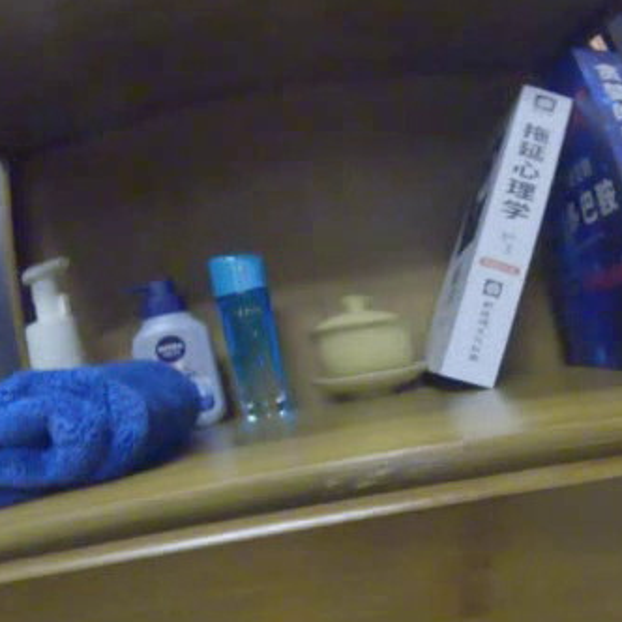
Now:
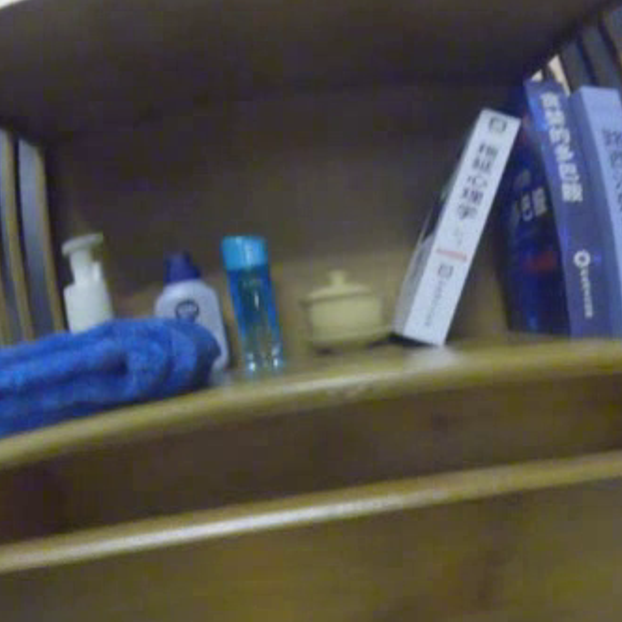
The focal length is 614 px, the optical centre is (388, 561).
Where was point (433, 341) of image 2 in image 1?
[481, 382]
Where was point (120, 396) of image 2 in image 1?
[43, 478]
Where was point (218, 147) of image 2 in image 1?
[208, 153]
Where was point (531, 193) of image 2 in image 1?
[594, 188]
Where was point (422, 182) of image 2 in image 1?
[457, 185]
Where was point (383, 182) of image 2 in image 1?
[410, 189]
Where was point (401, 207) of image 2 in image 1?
[433, 217]
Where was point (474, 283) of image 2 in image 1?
[528, 306]
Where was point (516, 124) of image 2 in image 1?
[567, 102]
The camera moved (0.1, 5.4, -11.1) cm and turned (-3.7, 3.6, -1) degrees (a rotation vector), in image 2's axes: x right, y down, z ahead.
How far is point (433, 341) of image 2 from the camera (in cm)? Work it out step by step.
Match in image 1: (481, 382)
Lens distortion: too large to triangulate
Depth ≈ 45.0 cm
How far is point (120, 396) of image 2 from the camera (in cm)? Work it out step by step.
Match in image 1: (43, 478)
Lens distortion: too large to triangulate
Depth ≈ 32.5 cm
